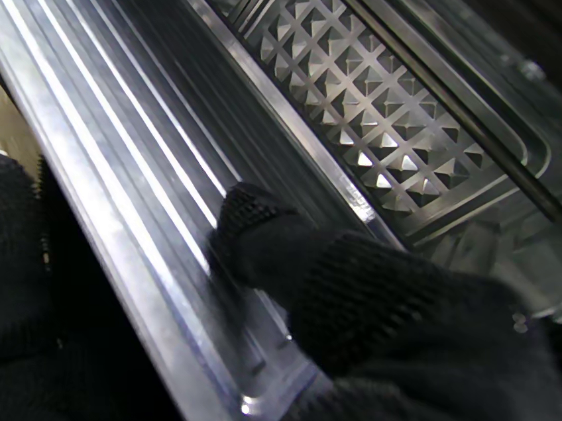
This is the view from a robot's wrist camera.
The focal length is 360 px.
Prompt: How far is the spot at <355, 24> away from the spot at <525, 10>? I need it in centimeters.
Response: I get 19.2 centimeters.

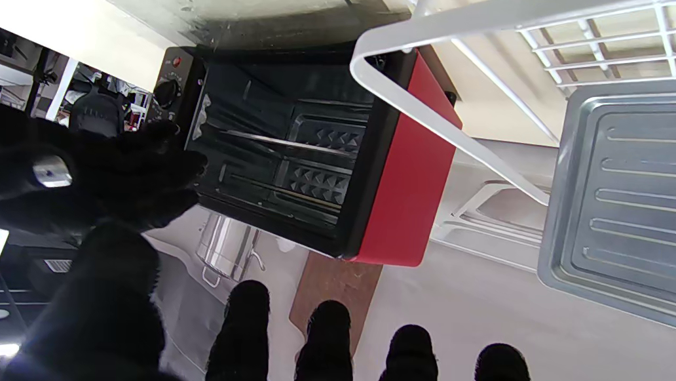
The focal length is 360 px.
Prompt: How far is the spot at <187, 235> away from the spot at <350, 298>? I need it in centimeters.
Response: I get 50.2 centimeters.

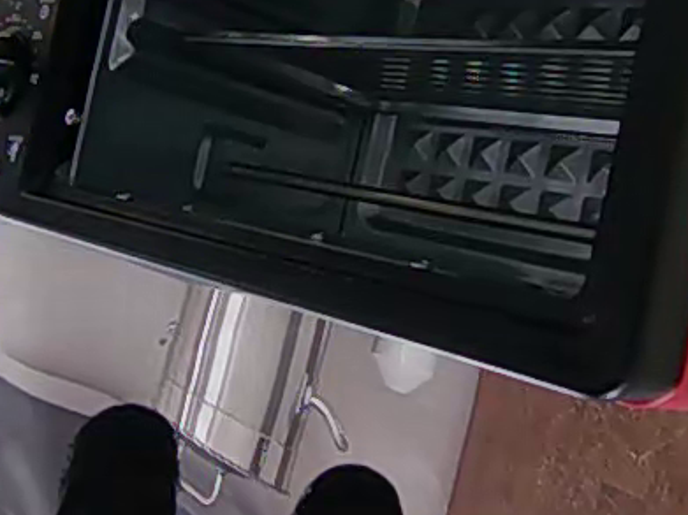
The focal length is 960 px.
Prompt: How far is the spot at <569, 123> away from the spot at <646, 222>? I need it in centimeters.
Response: I get 22.1 centimeters.

